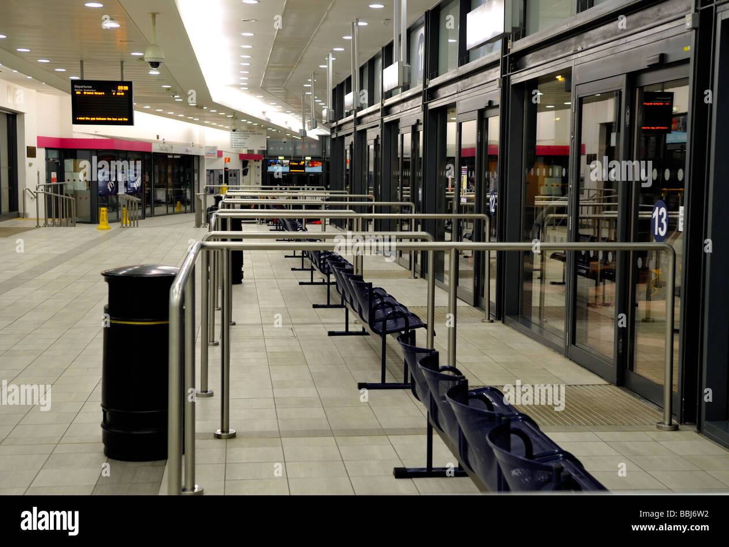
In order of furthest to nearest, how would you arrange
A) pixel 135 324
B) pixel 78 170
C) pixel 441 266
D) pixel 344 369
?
1. pixel 78 170
2. pixel 441 266
3. pixel 344 369
4. pixel 135 324

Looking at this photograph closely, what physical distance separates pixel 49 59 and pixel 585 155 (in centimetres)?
1189

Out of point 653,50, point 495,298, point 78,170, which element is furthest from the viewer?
point 78,170

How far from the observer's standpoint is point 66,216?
67.8ft

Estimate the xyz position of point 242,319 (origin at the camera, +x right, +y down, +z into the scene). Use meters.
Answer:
(-1.25, 0.47, 7.72)

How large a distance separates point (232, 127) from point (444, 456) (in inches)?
1083

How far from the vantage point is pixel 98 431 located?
429 cm

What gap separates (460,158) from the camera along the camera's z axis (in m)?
9.32

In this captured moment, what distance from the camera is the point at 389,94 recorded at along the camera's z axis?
13.9 m

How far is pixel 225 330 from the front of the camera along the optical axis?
4180mm

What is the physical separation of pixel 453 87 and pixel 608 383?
5150 millimetres

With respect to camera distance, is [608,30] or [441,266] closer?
[608,30]

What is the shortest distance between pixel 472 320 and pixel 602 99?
116 inches

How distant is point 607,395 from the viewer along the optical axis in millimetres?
5156

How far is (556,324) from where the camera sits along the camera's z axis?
6.78m

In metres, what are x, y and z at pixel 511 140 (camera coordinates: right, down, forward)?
(1.48, -1.34, 7.57)

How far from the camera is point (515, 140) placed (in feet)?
24.8

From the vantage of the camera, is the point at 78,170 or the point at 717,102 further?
the point at 78,170

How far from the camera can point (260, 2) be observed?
10.5 m

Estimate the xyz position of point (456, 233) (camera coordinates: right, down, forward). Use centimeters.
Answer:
(120, -51, 976)

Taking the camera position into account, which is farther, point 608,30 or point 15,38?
point 15,38

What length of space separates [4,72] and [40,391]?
14.8 m

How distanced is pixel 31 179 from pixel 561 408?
20459 mm
